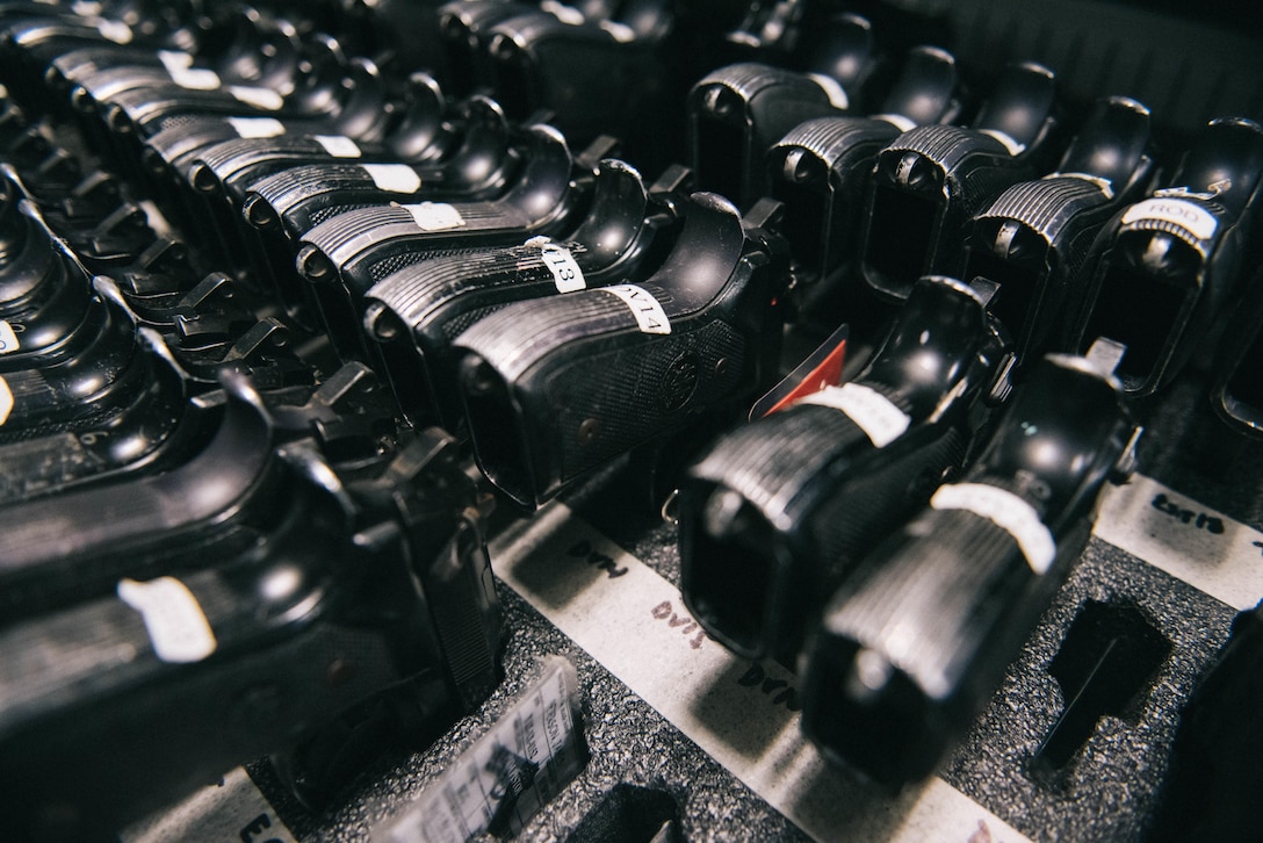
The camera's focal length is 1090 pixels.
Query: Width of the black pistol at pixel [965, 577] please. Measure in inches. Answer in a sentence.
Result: The true width of the black pistol at pixel [965, 577] is 1.5 in.
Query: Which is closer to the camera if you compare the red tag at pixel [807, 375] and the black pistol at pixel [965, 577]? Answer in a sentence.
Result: Measured from the camera, the closer of the red tag at pixel [807, 375] and the black pistol at pixel [965, 577] is the black pistol.
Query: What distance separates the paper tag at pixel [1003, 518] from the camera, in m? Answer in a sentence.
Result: In camera coordinates, the paper tag at pixel [1003, 518] has a depth of 0.270 m.
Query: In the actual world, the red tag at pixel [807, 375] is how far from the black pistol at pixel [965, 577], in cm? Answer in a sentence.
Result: The distance from the red tag at pixel [807, 375] to the black pistol at pixel [965, 577] is 10.2 cm.
